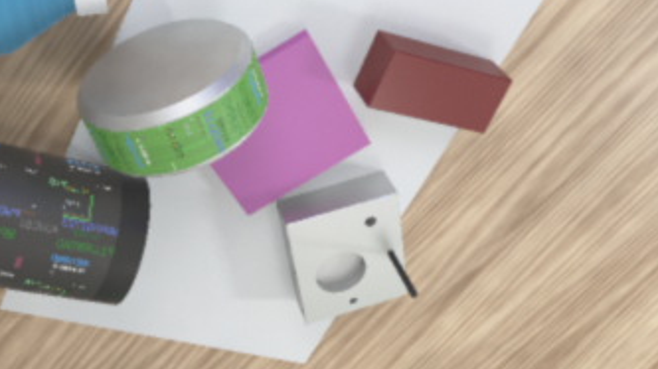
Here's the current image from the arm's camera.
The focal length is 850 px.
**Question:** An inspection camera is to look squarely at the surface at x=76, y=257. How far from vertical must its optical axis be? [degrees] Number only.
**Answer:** 13

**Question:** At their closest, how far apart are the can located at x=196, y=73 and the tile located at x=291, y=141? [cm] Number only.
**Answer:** 1.0

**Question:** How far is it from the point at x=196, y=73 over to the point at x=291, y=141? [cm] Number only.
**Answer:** 11.3

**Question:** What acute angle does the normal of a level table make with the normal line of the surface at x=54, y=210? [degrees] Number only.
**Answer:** 47

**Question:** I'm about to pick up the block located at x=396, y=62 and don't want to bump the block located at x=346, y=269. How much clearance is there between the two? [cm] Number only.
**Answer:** 4.9

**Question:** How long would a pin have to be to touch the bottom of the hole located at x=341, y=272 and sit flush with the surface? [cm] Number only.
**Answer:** 0.9

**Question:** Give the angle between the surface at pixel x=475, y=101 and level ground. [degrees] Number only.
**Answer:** 0

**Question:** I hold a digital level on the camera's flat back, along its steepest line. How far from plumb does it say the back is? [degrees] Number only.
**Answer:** 50

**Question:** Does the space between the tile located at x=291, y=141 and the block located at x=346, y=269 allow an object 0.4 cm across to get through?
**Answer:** Yes.

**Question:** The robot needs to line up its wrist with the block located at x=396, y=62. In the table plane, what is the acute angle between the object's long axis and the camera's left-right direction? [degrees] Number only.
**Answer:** 23

